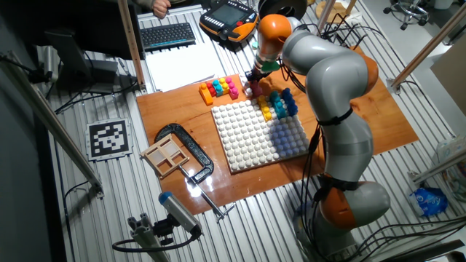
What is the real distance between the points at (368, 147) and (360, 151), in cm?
2.8
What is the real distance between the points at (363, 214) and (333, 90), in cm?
36.8
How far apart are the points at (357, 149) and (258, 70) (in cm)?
64.3
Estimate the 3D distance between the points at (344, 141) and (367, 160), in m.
0.092
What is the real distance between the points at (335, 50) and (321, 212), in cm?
48.6
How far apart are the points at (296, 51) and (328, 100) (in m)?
0.231
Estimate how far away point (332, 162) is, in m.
0.969
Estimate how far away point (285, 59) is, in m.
1.105
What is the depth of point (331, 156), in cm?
97.1
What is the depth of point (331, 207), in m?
0.957
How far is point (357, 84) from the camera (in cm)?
89.8
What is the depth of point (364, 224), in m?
0.953
